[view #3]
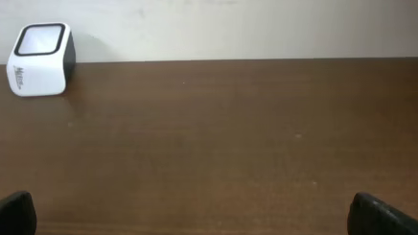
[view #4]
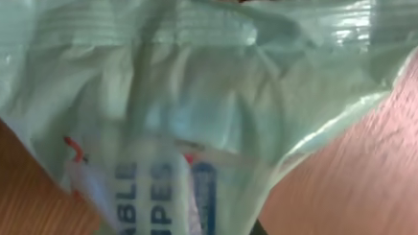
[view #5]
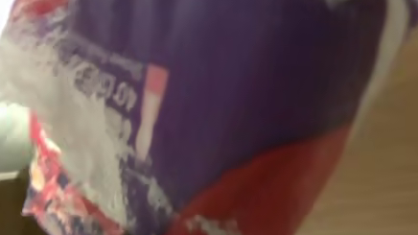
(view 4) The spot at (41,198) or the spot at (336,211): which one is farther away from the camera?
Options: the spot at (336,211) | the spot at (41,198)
the spot at (336,211)
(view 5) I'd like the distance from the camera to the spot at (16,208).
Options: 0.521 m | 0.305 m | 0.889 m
0.889 m
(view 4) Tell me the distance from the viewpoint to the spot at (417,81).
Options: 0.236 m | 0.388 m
0.236 m
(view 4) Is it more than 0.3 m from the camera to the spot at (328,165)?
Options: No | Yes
No
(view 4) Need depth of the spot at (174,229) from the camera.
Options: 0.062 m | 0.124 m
0.062 m
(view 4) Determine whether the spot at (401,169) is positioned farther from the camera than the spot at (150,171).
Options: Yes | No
Yes
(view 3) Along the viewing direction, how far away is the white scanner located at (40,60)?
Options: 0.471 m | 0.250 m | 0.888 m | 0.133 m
0.471 m
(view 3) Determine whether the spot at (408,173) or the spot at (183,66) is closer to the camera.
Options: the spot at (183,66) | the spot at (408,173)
the spot at (408,173)
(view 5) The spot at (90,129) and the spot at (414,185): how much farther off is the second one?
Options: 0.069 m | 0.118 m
0.118 m
